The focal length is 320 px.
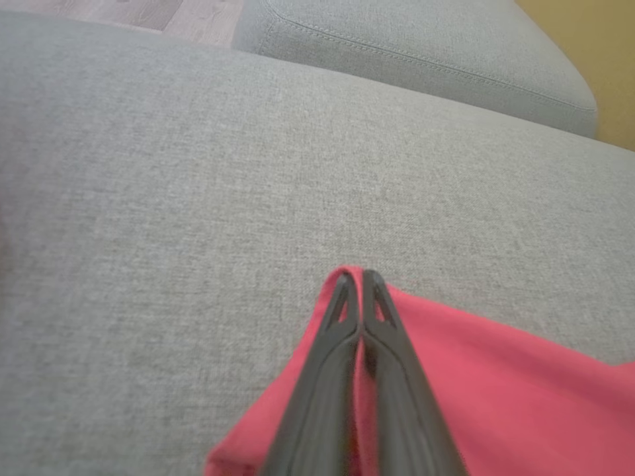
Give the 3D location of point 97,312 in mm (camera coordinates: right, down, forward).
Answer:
(-64, 22, 100)

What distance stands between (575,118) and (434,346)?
0.540 m

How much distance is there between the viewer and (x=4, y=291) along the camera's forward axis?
0.100 m

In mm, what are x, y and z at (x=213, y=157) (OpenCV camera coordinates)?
(-44, -35, 148)

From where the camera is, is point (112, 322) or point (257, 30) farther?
point (257, 30)

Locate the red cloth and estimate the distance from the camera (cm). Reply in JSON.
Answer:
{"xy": [497, 391], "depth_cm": 9.6}

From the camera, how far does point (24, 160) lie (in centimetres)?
13.2

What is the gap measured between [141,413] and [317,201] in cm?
9.4

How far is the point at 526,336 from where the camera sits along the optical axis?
0.103 metres

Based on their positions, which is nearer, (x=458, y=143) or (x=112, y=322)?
(x=112, y=322)

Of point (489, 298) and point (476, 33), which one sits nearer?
point (489, 298)

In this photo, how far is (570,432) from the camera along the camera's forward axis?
3.46 inches

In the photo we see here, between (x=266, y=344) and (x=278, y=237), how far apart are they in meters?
0.042

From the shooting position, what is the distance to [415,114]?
0.213m

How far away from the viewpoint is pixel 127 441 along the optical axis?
3.22 inches

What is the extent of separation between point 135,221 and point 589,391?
0.553 ft

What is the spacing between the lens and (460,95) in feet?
1.350

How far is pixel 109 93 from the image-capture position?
0.167 metres
